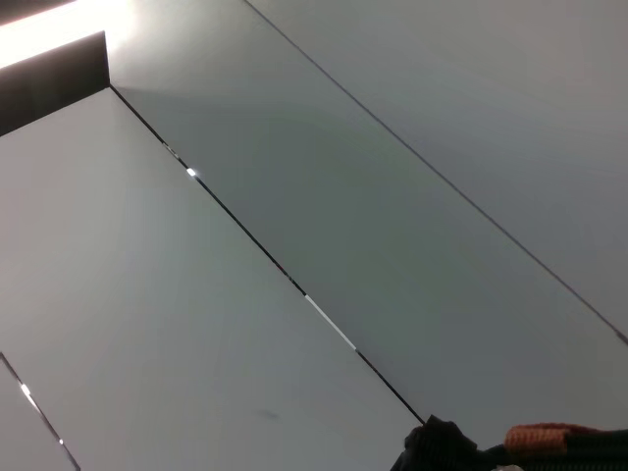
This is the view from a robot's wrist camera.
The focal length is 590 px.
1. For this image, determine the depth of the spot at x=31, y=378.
32.7 inches
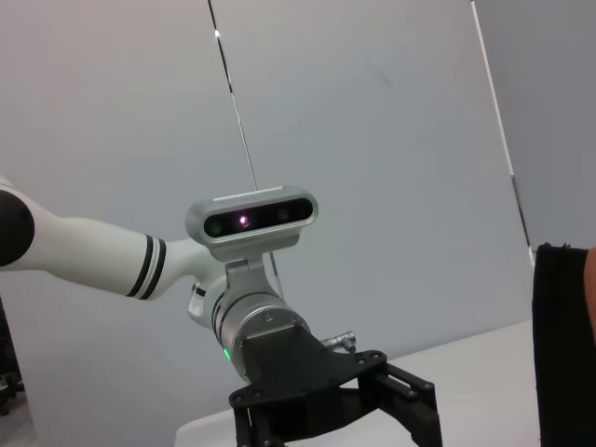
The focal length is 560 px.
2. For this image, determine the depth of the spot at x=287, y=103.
34.2 inches
